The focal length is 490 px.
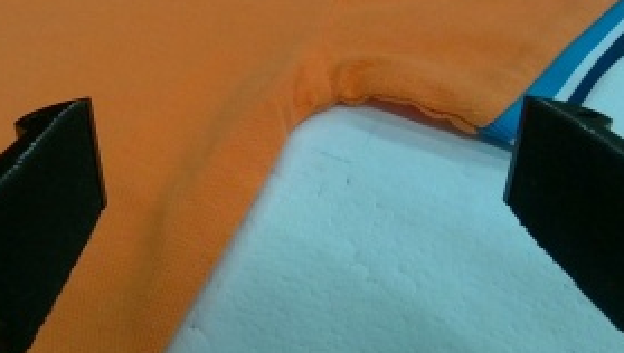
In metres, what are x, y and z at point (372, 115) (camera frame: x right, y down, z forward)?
(0.022, -0.023, 0.178)

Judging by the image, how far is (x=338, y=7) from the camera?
0.698ft

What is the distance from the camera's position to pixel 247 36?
193 millimetres

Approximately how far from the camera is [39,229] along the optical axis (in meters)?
0.071

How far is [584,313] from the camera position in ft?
0.436

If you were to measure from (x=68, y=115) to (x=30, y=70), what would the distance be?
0.121 m

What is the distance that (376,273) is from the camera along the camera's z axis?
0.452ft

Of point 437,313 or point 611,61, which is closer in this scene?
point 437,313

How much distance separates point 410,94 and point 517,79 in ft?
0.128

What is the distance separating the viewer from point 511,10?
0.691 ft

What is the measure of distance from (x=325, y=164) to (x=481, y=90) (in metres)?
0.061

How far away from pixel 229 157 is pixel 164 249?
3.6 centimetres

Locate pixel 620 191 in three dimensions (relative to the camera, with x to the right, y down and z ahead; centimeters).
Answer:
(4.8, 0.2, 8.0)

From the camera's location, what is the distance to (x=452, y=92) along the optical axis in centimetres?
17.2

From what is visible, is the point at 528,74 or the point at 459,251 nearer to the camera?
the point at 459,251

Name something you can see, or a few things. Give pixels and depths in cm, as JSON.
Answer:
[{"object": "blue-and-white striped cuff", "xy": [593, 50], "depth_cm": 19.3}]

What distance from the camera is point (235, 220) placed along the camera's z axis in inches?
5.60

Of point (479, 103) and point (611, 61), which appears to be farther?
point (611, 61)
